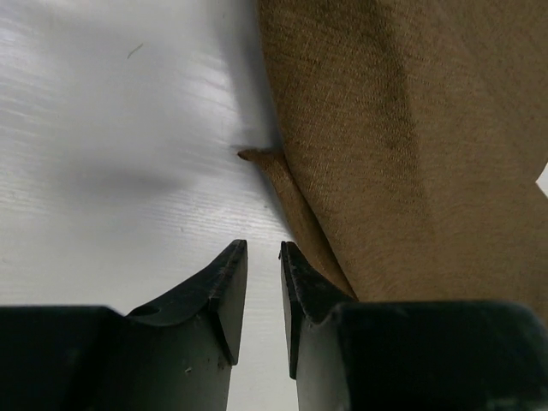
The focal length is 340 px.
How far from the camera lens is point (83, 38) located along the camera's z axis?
0.424ft

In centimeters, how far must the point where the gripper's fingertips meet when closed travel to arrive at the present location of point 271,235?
6.0

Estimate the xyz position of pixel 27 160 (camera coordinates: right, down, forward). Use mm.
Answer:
(-103, -21, 137)

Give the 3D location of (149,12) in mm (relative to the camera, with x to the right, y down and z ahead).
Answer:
(-52, -81, 135)

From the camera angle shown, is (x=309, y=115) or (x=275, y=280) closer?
(x=309, y=115)

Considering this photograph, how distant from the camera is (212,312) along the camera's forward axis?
9.1 cm

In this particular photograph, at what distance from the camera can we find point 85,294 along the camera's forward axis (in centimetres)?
16.9

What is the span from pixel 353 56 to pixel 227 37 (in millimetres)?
58

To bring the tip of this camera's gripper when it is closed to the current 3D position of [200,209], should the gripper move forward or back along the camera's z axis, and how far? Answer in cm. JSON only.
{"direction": "forward", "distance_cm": 3.0}

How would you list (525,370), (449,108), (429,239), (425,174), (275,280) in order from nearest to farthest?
(525,370)
(449,108)
(425,174)
(275,280)
(429,239)

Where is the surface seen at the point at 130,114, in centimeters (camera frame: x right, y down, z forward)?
(-6.4, -4.2, 14.7)

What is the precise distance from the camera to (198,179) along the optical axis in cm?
17.2

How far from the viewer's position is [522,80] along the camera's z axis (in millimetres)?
251

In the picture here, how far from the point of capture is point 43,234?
0.150 meters

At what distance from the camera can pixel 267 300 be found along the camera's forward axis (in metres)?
0.228

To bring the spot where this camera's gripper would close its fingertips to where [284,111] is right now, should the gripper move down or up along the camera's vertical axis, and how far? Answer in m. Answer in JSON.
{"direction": "up", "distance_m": 0.061}

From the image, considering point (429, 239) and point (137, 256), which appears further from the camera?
point (429, 239)

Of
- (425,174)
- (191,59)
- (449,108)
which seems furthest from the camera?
(425,174)

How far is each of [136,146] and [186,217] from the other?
0.044 metres

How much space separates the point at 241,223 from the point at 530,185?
27.3 centimetres

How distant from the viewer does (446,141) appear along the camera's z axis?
0.188m

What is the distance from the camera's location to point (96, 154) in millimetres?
147

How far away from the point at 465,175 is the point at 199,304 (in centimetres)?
21.3

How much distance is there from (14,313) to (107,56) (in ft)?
0.431

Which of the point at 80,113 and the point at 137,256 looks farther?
the point at 137,256

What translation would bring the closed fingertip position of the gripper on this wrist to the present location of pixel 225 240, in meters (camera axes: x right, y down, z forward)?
(-0.024, 0.001, 0.046)

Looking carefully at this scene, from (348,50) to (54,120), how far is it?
0.403ft
